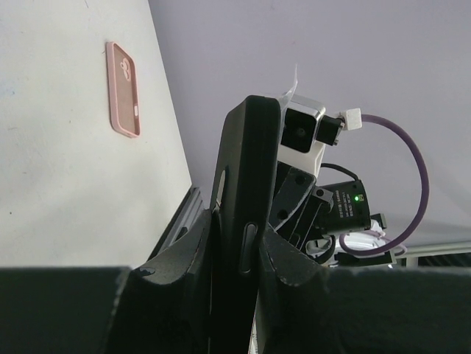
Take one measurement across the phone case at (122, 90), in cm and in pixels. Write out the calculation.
Physical span ≈ 15.5 cm
Edges: (118, 45), (126, 135)
Span in pixels = √((126 - 118)² + (135 - 45)²) = 90 px
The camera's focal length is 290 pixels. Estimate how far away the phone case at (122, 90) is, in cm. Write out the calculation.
Distance = focal length · physical span / span in pixels = 290 · 15.5 / 90 = 49.9 cm
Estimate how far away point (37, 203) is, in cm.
29.1
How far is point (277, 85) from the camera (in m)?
0.755
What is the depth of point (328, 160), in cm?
81.2
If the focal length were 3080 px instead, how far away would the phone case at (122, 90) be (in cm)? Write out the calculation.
Distance = focal length · physical span / span in pixels = 3080 · 15.5 / 90 = 530.4 cm
